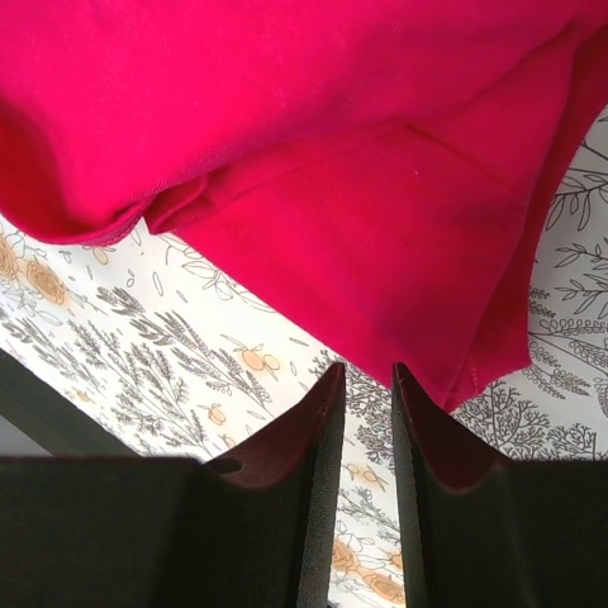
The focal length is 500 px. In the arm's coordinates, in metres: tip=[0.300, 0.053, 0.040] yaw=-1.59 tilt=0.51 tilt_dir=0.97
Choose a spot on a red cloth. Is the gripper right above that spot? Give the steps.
Red cloth: pixel (352, 155)
Where the gripper would land: (390, 341)
Error right in the picture: about -0.013 m
Error up in the picture: about 0.059 m
Picture right, in the arm's axes = (cos(yaw), sin(yaw)) = (cos(-1.59), sin(-1.59)) = (-0.019, -1.000)
Picture up, in the arm's axes = (-sin(yaw), cos(yaw)) = (1.000, -0.019)
Move = error right * picture right + error up * picture up = -0.013 * (-0.019, -1.000) + 0.059 * (1.000, -0.019) = (0.059, 0.012) m
Target = tip + move = (0.300, 0.053) + (0.059, 0.012) = (0.359, 0.065) m
Length of the move = sqrt(0.059^2 + 0.012^2) = 0.060 m
Lined up (within 0.02 m)? 0.060 >= 0.02, so no
